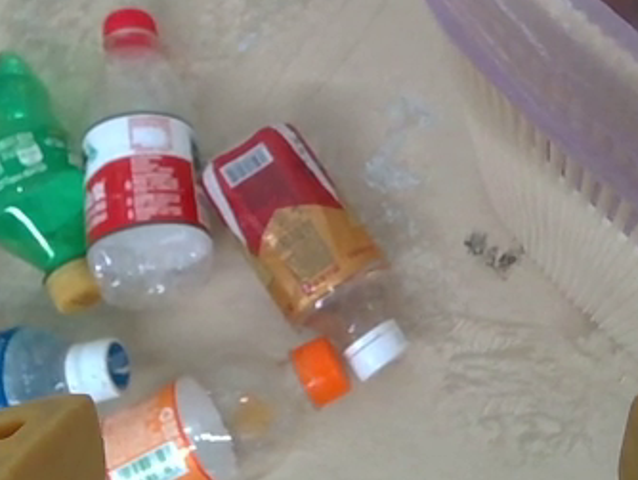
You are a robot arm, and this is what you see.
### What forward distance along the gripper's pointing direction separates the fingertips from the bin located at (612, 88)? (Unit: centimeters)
~3.6 cm

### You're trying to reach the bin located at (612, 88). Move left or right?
right

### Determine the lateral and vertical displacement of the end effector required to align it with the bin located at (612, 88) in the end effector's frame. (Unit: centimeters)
right by 3.7 cm / up by 3.2 cm

